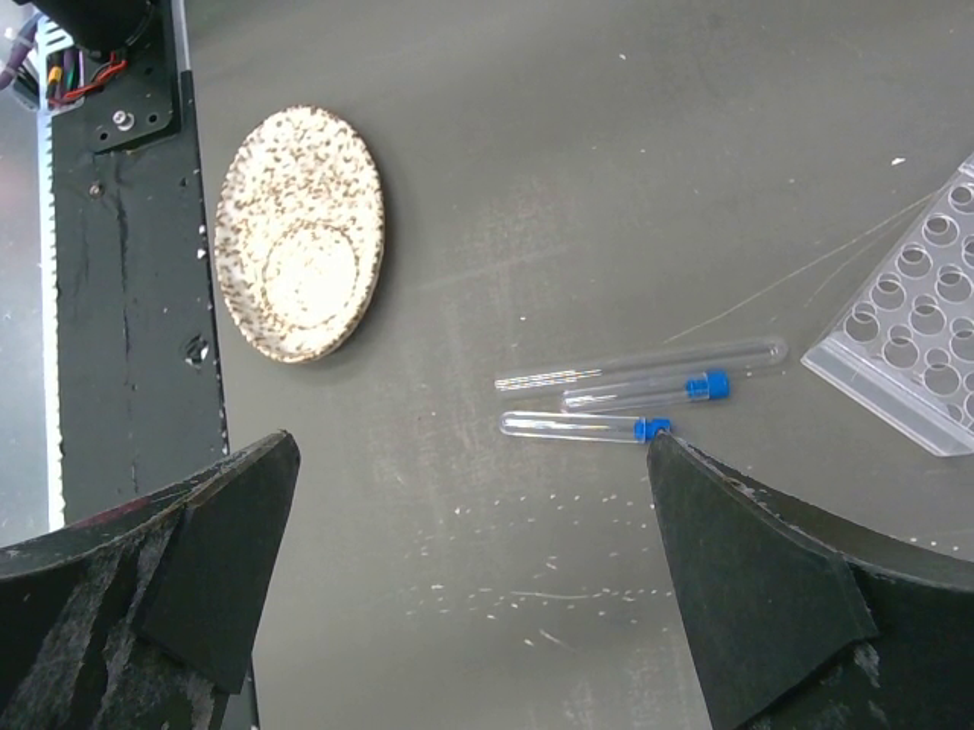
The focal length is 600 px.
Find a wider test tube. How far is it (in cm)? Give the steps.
Position in the image: (741, 356)
Edges: (496, 389), (788, 349)
Apparent size = √((788 − 496)² + (389 − 349)²) = 295 px
Physical size ≈ 15.1 cm
Distance from the camera = focal length × physical size ÷ apparent size = 600 × 15.1 ÷ 295 = 30.7 cm
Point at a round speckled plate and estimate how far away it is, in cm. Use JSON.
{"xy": [299, 212], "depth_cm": 37.4}
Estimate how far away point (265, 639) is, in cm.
33.3
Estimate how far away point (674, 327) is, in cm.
31.6
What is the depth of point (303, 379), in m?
0.358
